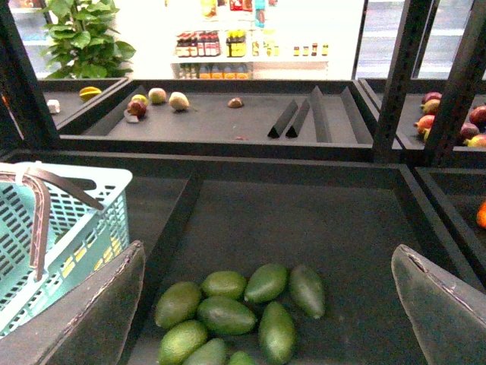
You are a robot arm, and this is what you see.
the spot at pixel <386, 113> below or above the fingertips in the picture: above
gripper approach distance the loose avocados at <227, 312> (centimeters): 24.4
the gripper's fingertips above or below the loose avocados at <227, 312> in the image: above
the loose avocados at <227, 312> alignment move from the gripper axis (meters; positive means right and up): -0.034, -0.352
